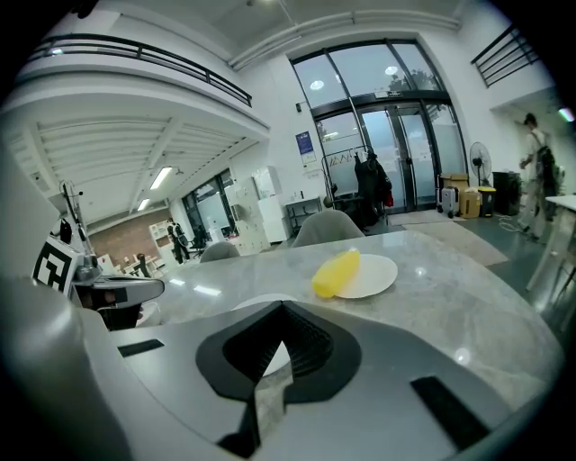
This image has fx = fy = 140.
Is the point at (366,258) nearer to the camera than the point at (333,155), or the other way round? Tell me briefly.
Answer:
the point at (366,258)
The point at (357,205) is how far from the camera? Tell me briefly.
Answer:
150 centimeters.
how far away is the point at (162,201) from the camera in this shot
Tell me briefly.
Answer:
About 426 centimeters.
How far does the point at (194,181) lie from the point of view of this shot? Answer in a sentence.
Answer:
I'd say 396 centimeters.
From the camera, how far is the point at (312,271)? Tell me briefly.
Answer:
Approximately 33 centimeters.
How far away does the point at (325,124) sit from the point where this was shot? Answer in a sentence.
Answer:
The point at (325,124) sits about 251 centimeters away.
